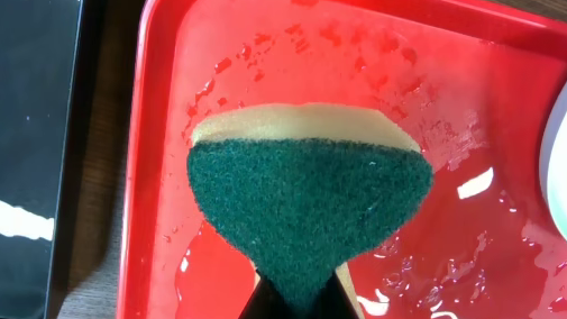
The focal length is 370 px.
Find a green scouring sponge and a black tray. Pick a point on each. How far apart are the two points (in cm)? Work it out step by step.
Green scouring sponge: at (307, 209), depth: about 7.3 cm
Black tray: at (9, 90), depth: about 17.0 cm
Offset across the image: about 14.5 cm
Depth offset = 17.0 - 7.3 = 9.7 cm
Distance = sqrt(offset across the image^2 + depth offset^2) = sqrt(14.5^2 + 9.7^2) = 17.4 cm
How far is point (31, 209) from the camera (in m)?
0.19
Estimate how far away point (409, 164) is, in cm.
7.3
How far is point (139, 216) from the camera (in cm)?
19.0
